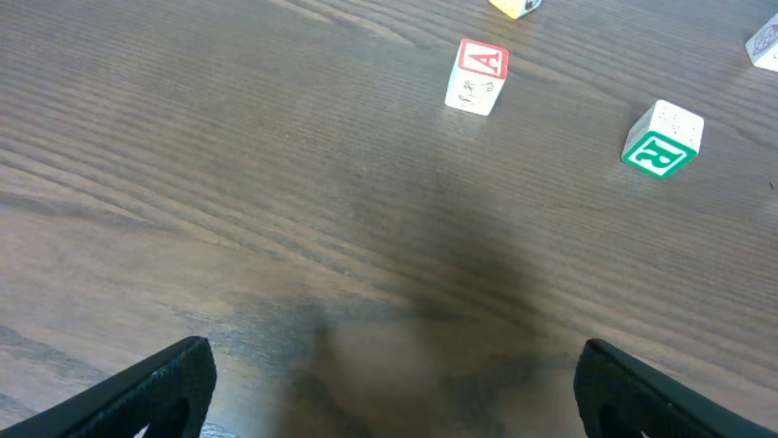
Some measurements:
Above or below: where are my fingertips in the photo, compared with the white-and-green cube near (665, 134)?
below
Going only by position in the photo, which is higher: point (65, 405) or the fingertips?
the fingertips
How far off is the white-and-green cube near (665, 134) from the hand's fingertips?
8.7 inches
